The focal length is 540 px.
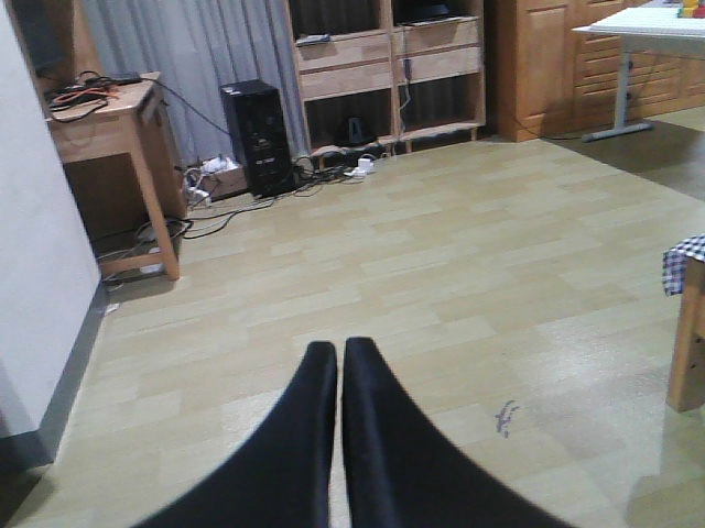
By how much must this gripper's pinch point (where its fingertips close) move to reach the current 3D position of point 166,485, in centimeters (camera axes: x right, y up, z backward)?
(-40.6, -54.3, -116.6)

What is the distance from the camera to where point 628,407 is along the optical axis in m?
1.324

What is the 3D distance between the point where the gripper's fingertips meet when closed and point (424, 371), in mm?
1481

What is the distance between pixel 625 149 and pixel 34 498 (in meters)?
3.142

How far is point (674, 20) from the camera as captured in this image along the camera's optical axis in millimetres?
2539

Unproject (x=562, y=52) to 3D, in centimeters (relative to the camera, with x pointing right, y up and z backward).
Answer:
(133.4, 114.1, -329.9)

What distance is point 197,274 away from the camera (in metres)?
2.305

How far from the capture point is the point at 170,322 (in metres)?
1.971

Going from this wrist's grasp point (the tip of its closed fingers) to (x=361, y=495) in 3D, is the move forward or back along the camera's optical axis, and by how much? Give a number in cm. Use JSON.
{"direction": "back", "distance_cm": 4.8}

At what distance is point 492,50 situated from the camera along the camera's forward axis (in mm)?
3453

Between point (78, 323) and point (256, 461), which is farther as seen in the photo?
point (78, 323)

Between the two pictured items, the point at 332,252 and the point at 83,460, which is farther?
the point at 332,252

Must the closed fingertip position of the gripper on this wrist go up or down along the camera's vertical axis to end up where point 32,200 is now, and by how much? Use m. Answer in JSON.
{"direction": "up", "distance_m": 0.152}

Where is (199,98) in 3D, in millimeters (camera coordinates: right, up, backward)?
(-895, 914, -3482)

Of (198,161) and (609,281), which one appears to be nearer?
(609,281)

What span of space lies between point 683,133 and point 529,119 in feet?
2.808

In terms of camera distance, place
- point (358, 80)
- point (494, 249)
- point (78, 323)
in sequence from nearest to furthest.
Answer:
point (78, 323)
point (494, 249)
point (358, 80)

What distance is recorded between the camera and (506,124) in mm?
3529

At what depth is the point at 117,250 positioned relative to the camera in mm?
2646

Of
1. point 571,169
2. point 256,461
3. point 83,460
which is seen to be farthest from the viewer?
point 571,169

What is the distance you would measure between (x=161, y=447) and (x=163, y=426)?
78mm

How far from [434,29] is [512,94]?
62.7 cm

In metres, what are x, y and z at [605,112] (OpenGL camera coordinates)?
(1.707, 0.832, -3.538)

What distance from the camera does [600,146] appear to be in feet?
10.367

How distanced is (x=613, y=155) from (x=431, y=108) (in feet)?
4.174

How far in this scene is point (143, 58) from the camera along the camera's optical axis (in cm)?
334.1

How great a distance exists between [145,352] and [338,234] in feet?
3.344
